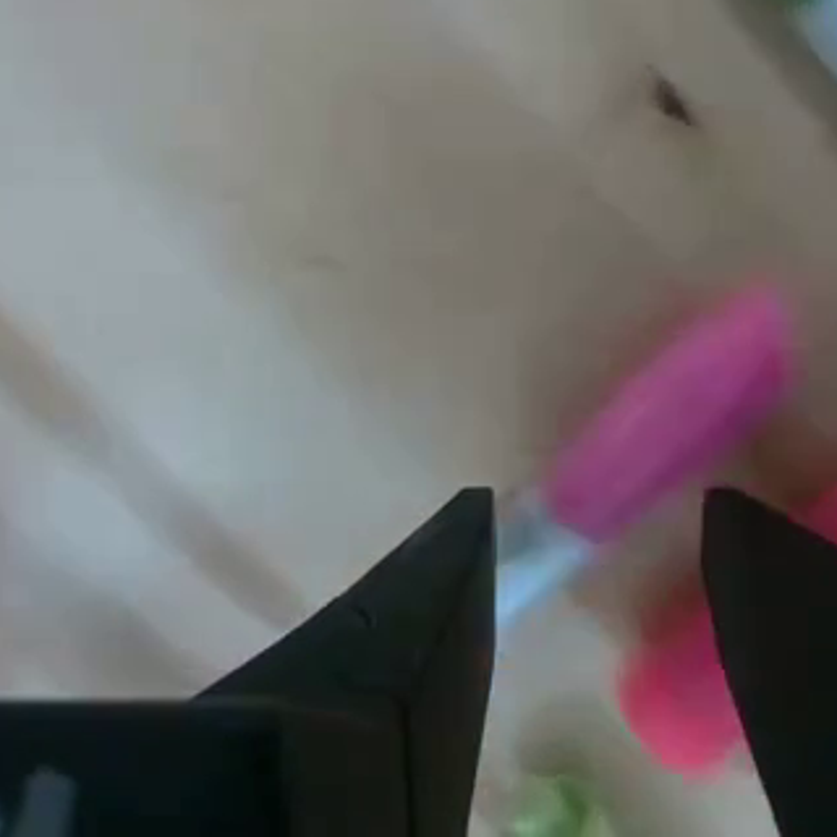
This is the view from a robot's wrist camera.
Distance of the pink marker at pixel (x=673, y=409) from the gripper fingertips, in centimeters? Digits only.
1.7

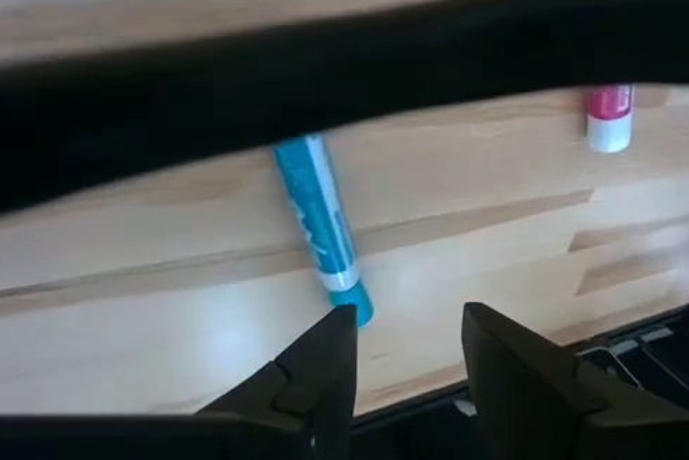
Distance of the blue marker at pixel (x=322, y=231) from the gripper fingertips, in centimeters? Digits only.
7.0

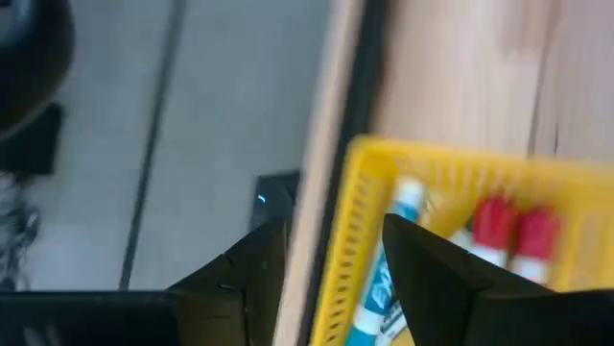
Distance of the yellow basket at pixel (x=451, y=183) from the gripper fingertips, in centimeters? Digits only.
9.4

